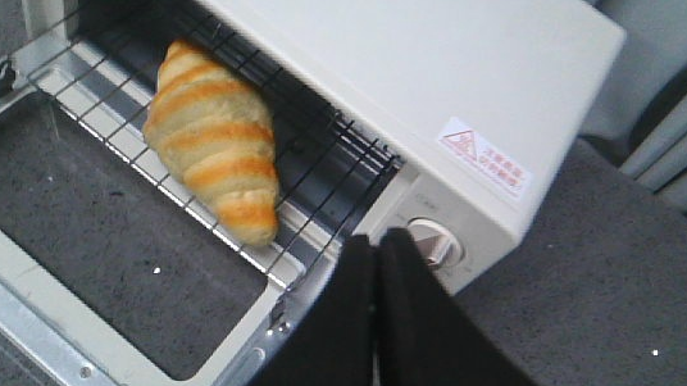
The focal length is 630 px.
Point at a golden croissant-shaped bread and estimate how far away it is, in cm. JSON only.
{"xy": [206, 127], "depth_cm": 39.1}
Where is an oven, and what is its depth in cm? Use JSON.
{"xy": [426, 71], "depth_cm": 35.8}
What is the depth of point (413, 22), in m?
0.377
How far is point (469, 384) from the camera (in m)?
0.067
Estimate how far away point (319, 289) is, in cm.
44.2
